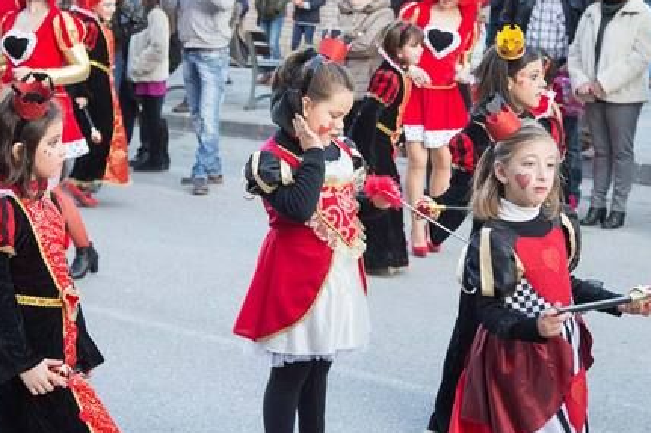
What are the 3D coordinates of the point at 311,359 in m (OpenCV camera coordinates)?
(-0.05, 0.51, 5.47)

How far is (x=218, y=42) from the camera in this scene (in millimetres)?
12283

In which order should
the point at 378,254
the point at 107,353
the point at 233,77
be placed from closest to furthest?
the point at 107,353 → the point at 378,254 → the point at 233,77

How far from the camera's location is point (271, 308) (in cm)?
536

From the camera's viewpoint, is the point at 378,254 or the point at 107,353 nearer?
the point at 107,353

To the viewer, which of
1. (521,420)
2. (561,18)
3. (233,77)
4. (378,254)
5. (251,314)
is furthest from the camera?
(233,77)

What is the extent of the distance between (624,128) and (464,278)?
6.31 meters

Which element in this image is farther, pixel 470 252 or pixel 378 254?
pixel 378 254

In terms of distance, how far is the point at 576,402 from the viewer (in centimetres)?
468

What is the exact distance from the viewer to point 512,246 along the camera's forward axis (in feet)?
15.3

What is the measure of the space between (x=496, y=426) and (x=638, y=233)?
6231 mm

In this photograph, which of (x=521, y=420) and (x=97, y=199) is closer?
(x=521, y=420)

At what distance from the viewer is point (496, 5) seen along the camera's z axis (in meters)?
14.2

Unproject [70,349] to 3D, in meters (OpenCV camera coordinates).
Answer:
(-0.77, 0.40, 4.65)

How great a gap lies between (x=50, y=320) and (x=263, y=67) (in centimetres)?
1278

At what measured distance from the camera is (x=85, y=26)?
10.7m

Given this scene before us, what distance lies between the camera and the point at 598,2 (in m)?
10.8

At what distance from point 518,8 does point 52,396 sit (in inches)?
321

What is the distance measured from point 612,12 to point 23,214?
6.92 meters

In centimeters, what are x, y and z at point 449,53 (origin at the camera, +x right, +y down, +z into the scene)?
(77, -102, 965)

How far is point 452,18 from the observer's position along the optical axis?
32.1 ft

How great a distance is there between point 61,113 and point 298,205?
35.9 inches

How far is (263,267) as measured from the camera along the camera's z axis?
5.43m
